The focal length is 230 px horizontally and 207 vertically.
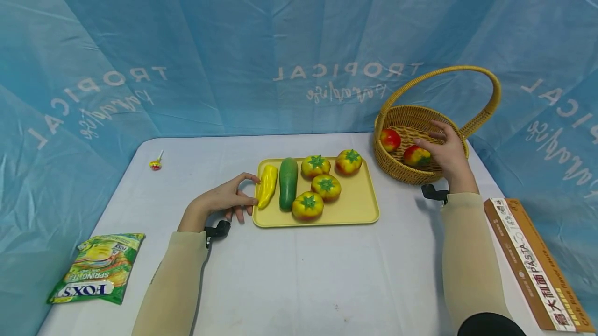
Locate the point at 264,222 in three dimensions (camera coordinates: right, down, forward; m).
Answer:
(-0.093, 0.143, 0.527)

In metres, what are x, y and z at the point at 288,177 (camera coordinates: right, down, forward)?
(-0.040, 0.027, 0.565)

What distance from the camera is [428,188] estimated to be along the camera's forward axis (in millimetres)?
518

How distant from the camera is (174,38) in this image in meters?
0.478

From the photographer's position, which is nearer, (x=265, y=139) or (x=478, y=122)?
(x=478, y=122)

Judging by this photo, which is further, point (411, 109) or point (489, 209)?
point (411, 109)

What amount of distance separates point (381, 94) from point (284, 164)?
0.339 meters

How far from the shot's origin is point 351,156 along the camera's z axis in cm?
58.2

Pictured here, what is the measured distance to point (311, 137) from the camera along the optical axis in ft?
2.449

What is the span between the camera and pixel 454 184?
0.462m

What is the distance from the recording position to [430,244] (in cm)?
50.2

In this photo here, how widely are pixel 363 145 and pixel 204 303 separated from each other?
0.575 m

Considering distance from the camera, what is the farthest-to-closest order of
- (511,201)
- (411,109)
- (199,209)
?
(411,109), (511,201), (199,209)

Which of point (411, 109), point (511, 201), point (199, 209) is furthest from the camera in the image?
point (411, 109)

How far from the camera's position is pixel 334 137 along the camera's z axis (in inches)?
28.70

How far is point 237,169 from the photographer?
2.069 ft

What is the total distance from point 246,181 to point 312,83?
33.2 centimetres

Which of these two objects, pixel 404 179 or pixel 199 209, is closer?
pixel 199 209

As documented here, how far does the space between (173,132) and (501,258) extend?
0.908 metres

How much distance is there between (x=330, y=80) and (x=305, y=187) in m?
0.316

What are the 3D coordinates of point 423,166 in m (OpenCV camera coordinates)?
(0.321, -0.004, 0.609)

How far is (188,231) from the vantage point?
0.440m

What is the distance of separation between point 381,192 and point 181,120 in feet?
1.984
